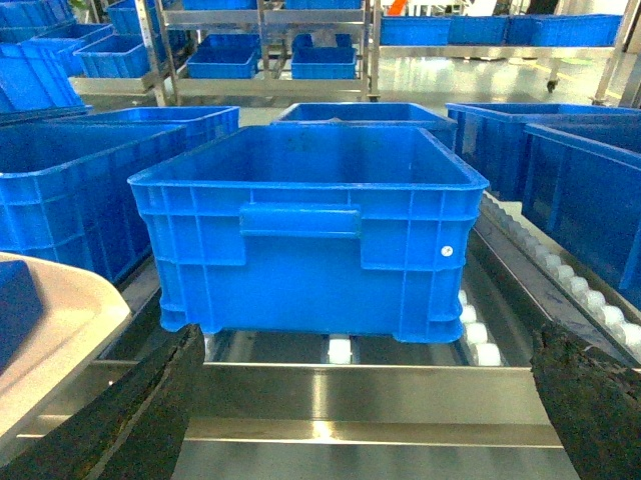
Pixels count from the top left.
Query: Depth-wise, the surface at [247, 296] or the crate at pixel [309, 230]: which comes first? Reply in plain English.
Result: Between the surface at [247, 296] and the crate at pixel [309, 230], the one closer to the camera is the crate at pixel [309, 230].
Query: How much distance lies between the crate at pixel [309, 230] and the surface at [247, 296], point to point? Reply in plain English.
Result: The distance separating the crate at pixel [309, 230] and the surface at [247, 296] is roughly 10.2 cm.
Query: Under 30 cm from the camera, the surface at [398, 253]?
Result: Nope.
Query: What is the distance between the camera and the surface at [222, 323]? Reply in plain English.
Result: From where the picture was taken, the surface at [222, 323] is about 40.8 cm away.
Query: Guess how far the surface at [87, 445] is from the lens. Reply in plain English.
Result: The camera's distance to the surface at [87, 445] comes out to 6.3 cm.
